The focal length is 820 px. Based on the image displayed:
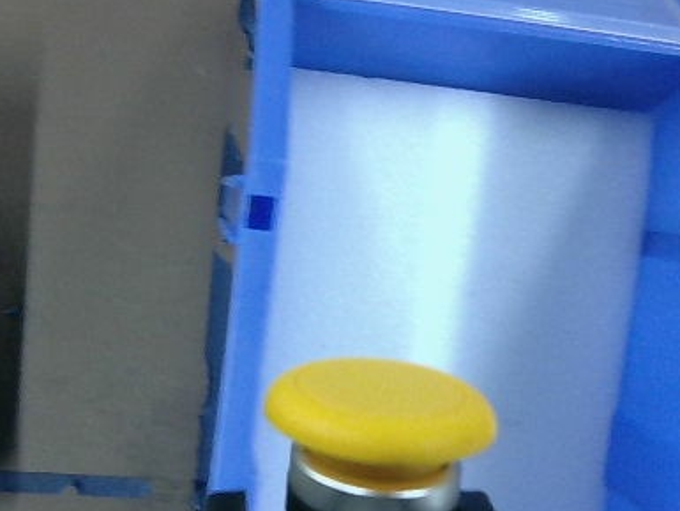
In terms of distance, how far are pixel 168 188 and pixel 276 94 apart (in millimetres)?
129

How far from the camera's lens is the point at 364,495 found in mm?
140

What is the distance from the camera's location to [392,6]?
0.312 metres

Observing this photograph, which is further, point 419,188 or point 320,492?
point 419,188

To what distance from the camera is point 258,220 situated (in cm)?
24.0

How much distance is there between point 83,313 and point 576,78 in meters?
0.240

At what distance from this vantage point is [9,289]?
14.33 inches

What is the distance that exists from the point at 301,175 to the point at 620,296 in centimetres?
15.5

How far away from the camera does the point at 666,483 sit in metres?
0.349

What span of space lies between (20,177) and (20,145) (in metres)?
0.014

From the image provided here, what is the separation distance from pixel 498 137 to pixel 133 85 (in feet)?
0.540

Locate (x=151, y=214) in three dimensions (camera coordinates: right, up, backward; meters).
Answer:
(-0.087, 0.019, -0.372)

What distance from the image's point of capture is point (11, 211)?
0.361 metres

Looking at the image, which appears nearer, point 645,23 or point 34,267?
point 645,23

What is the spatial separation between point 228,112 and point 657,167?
7.60 inches

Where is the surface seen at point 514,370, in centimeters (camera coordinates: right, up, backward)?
(7.8, -5.2, -37.6)

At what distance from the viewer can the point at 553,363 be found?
37.9 centimetres

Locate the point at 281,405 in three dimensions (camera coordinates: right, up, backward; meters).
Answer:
(-0.011, -0.027, -0.149)

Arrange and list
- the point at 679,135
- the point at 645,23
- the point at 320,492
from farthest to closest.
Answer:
the point at 679,135
the point at 645,23
the point at 320,492

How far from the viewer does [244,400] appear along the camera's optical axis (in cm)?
24.5

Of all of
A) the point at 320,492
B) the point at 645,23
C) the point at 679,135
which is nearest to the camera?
the point at 320,492

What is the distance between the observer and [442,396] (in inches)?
6.04
